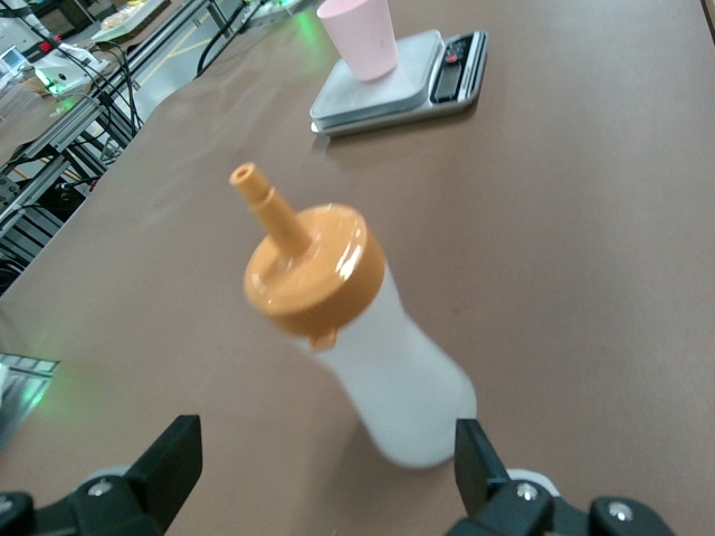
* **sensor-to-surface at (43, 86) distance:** 57.9 inches
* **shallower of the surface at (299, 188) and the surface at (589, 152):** the surface at (589, 152)
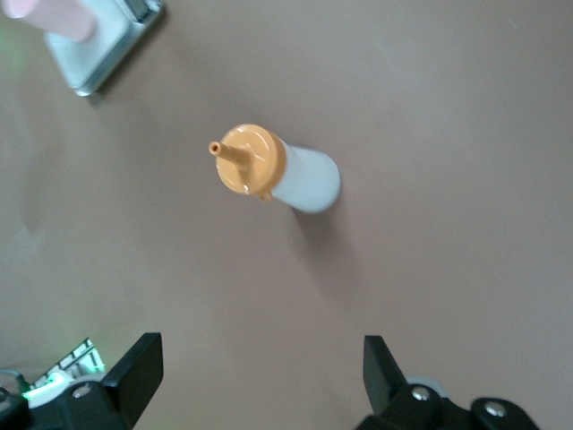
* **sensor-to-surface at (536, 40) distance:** 12.8 inches
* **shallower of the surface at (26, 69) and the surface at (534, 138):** the surface at (534, 138)
